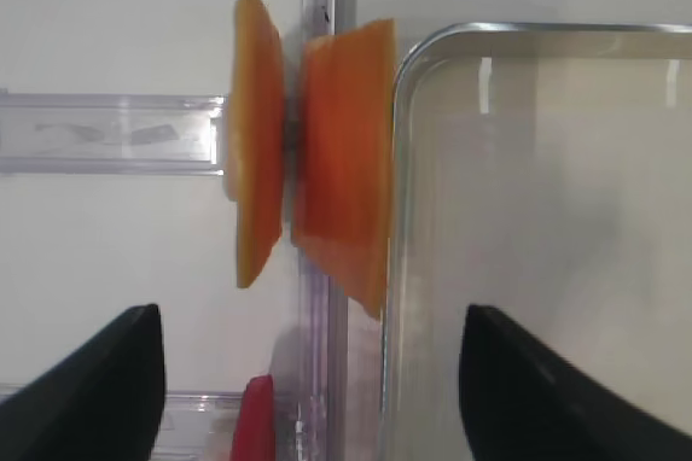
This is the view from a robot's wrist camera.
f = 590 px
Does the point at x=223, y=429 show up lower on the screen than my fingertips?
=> Yes.
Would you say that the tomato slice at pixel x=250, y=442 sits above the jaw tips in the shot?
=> No.
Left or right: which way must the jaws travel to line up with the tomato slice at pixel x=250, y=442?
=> Going by the photo, left.
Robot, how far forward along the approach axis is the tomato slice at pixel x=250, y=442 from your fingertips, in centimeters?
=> Approx. 6.9 centimeters.
